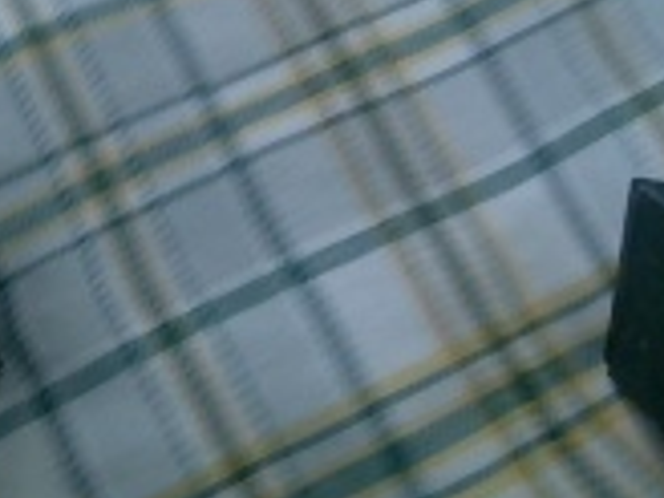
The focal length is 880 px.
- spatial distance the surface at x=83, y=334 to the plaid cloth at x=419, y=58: 5.9 centimeters
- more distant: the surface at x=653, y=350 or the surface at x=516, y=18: the surface at x=516, y=18
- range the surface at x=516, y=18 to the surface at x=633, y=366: 5.3 centimeters
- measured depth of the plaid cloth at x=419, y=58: 12.3 centimeters
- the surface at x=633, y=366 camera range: 10.4 centimeters
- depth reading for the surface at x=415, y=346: 10.7 centimeters
